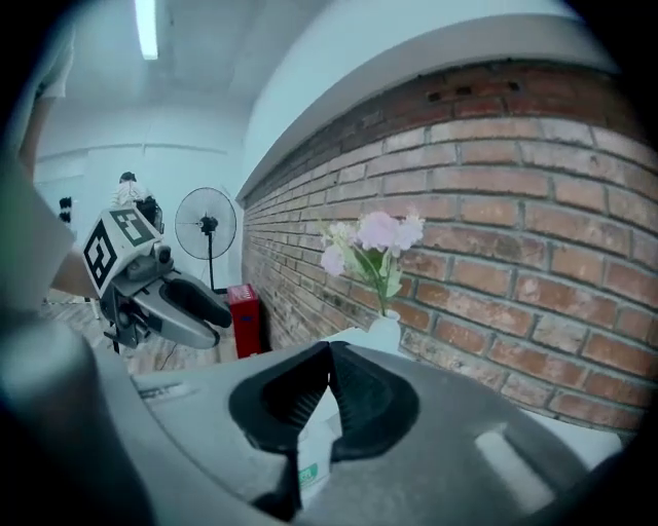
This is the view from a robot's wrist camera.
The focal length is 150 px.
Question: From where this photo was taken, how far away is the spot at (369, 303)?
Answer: 41.4 cm.

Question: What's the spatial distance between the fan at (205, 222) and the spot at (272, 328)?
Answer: 136.3 cm.

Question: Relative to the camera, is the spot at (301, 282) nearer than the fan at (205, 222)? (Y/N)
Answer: Y.

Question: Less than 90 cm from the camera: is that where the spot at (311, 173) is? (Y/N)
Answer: Y.

